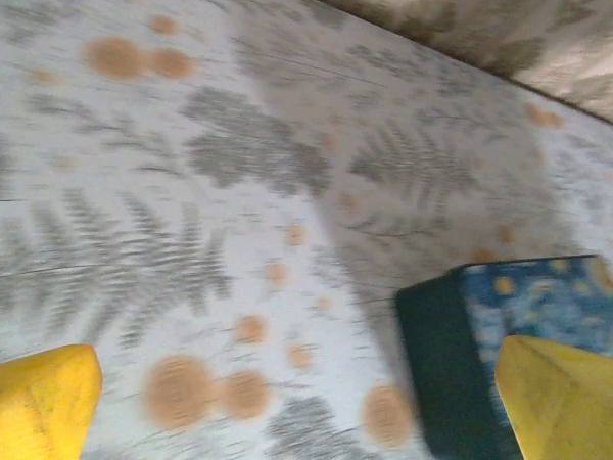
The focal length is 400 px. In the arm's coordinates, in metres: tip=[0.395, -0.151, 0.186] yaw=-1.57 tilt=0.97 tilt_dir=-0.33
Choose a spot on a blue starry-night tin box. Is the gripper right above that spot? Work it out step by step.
Blue starry-night tin box: pixel (457, 316)
Going straight down, the gripper lands at: (171, 387)
Gap right in the image ≈ 0.163 m
Gap up in the image ≈ 0.040 m
Image right, in the arm's axes = (cos(yaw), sin(yaw)) = (cos(-1.57), sin(-1.57)) = (0.001, -1.000)
Image up, in the arm's axes = (-sin(yaw), cos(yaw)) = (1.000, 0.001)
Move = gap right * image right + gap up * image up = 0.163 * (0.001, -1.000) + 0.040 * (1.000, 0.001) = (0.040, -0.163) m
New position = tip + move = (0.395, -0.151) + (0.040, -0.163) = (0.435, -0.314) m
Distance to move = sqrt(0.040^2 + (-0.163)^2) = 0.168 m
Lined up (within 0.02 m)? 0.168 >= 0.02, so no
